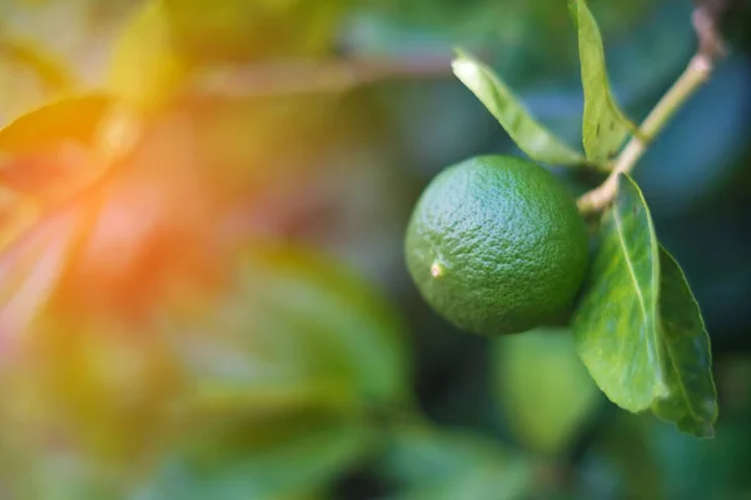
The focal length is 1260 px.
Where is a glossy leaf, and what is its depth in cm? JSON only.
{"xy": [623, 305], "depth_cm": 28.0}
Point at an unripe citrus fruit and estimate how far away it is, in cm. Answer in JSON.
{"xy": [497, 245], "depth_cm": 29.5}
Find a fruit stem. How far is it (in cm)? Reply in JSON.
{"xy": [660, 113], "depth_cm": 31.4}
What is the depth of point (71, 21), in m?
0.403
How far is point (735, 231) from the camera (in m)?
0.445
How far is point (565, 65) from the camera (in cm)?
41.2
